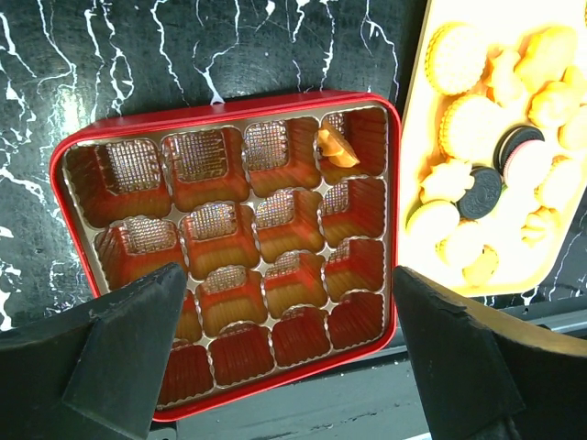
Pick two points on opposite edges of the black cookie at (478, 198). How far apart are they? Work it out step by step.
Actual span ≈ 4.5 cm
Edges: (469, 218), (493, 168)
Span in the image = √((493 − 469)² + (218 − 168)²) = 55 px
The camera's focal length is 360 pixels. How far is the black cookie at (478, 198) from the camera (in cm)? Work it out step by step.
Depth = focal length × actual span / span in the image = 360 × 4.5 / 55 = 29.5 cm
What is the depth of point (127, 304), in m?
0.10
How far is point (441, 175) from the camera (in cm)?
27.5
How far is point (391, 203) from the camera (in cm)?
23.0
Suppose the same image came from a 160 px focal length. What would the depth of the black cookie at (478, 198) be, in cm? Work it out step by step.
Depth = focal length × actual span / span in the image = 160 × 4.5 / 55 = 13.1 cm
